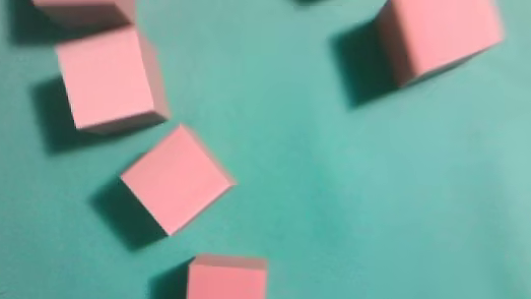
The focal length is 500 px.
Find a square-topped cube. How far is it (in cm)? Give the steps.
Location: (69, 7)
Edge pixels: (40, 8), (134, 8)
Size in the image = 134 - 40 = 94 px
Real size: about 3.5 cm
Distance from the camera = focal length * real size / size in the image = 500 * 3.5 / 94 = 18.6 cm
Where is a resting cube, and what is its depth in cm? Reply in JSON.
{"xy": [227, 287], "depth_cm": 18.7}
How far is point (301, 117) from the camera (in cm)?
20.7
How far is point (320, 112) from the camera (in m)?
0.207
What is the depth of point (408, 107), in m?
0.205
